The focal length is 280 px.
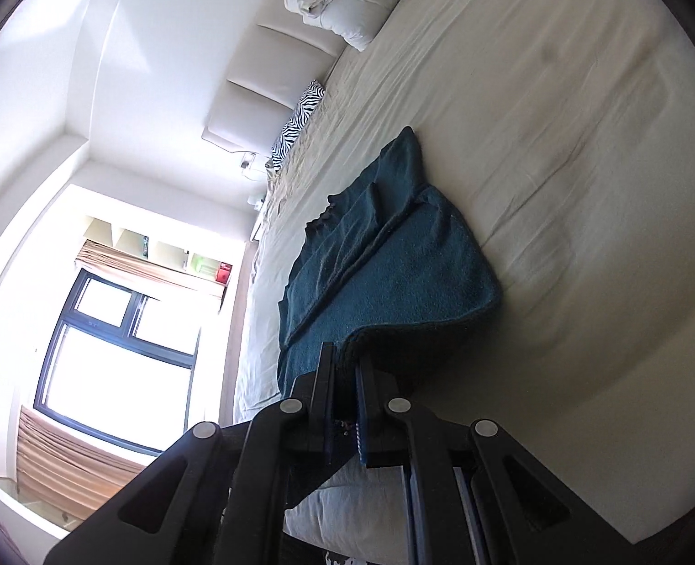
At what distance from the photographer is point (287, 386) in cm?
52.4

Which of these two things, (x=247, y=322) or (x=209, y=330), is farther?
(x=209, y=330)

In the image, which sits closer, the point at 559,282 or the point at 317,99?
the point at 559,282

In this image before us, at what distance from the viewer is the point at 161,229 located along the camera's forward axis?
2.10 metres

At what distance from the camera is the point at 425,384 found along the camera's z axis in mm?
245

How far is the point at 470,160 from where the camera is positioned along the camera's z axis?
273mm

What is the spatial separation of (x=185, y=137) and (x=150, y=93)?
1.752 feet

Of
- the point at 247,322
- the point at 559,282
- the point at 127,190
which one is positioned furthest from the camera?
the point at 127,190

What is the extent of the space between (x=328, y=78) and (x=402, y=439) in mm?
1848

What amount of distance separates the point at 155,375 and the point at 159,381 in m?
0.07

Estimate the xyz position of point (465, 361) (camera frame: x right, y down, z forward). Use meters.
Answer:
(0.099, 0.067, 0.218)

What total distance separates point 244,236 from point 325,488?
2370 mm

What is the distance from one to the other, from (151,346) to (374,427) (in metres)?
2.99

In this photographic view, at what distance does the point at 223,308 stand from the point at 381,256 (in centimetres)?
232.2

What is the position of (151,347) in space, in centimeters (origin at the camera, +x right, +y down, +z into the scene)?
(-193.2, 65.2, 226.8)

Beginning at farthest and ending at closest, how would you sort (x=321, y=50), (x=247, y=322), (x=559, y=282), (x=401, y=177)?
(x=321, y=50)
(x=247, y=322)
(x=401, y=177)
(x=559, y=282)

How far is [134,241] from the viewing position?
91.36 inches

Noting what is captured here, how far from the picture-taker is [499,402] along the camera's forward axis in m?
0.18

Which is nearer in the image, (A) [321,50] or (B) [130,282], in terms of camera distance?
(A) [321,50]

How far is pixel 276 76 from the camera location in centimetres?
139.9

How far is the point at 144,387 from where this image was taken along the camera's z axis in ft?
6.72

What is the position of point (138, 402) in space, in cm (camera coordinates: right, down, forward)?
(-194.5, 113.1, 193.9)

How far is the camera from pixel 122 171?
1885 mm
